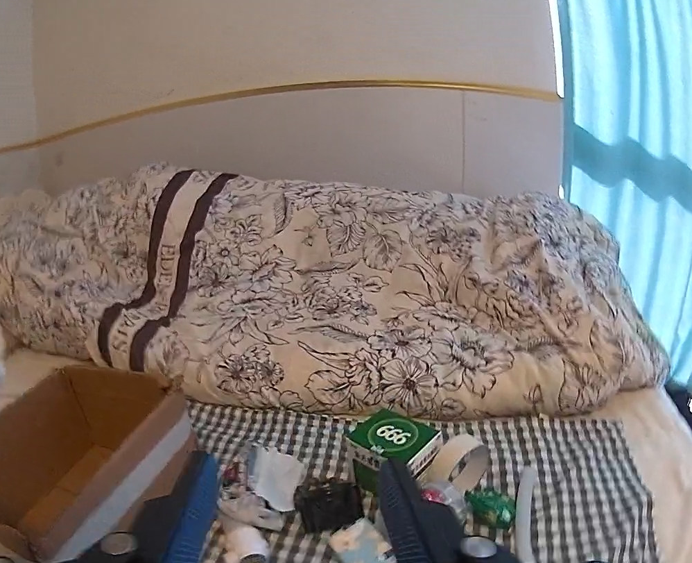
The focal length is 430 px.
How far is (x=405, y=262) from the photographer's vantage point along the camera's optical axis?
831 mm

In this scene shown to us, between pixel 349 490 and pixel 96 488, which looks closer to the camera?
pixel 96 488

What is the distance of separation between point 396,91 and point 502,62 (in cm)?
36.1

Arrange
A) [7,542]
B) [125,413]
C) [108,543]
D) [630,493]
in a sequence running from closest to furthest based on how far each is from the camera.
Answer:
[108,543] < [7,542] < [630,493] < [125,413]

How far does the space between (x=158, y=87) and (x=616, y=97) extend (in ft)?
5.29

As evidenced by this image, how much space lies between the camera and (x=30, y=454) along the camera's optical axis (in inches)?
16.75

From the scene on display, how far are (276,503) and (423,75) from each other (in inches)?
49.25

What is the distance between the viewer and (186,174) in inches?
40.86

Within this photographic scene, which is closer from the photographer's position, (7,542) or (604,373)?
(7,542)

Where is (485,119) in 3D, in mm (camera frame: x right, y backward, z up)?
(440, -1233, 517)

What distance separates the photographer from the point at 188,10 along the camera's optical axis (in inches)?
49.58

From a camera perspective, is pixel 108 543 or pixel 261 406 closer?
pixel 108 543

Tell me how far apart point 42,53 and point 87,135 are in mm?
547

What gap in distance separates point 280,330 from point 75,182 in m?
1.39

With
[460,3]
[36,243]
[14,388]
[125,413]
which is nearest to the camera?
[125,413]

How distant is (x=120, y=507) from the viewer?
1.074 ft

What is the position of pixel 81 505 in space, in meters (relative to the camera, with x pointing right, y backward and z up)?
(-0.226, -0.279, -0.186)

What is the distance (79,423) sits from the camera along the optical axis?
20.64 inches

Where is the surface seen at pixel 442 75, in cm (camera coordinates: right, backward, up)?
(31.0, -121.5, 65.3)

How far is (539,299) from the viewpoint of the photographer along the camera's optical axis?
674 millimetres

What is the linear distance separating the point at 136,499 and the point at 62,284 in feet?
2.21

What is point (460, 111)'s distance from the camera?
1240mm

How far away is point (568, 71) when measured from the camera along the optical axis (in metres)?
1.16
